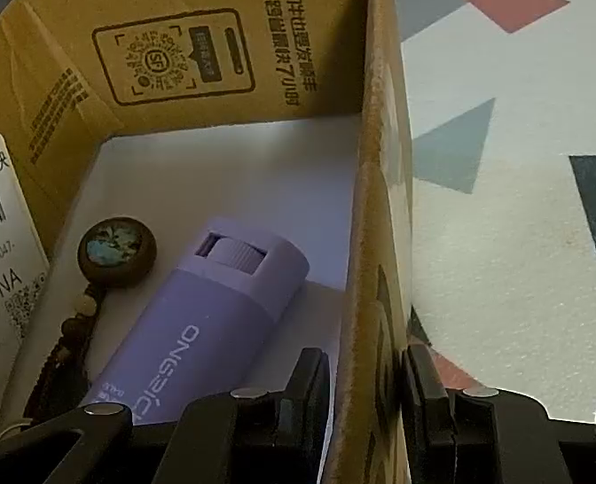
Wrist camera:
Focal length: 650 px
> How far does the beaded pendant lie from the point of view of this shot? In cm, please. Not visible? Then just say "None".
Approximately 23.9 centimetres.
> Tell me if the purple cylinder located at (196, 325) is beyond 50 centimetres from the camera. Not visible? Then just say "None".
Nope.
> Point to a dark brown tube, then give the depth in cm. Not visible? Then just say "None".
None
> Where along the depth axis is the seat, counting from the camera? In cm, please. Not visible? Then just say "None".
None
> Estimate how far from the lens point (293, 327) is. In cm, please.
23.2 centimetres or so.
> What's the camera depth reading for point (223, 117)? In cm, please.
Estimated at 30.4 centimetres.
